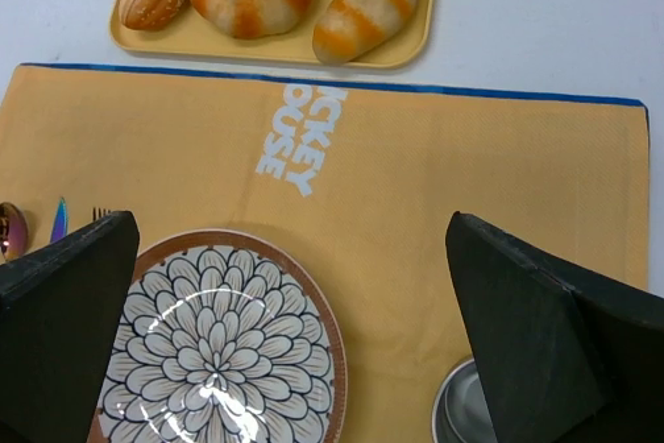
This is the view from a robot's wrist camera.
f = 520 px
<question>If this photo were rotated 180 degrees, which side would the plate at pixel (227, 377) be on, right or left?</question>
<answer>right</answer>
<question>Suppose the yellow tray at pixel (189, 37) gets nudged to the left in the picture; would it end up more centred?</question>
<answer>no</answer>
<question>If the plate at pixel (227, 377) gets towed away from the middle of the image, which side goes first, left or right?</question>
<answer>left</answer>
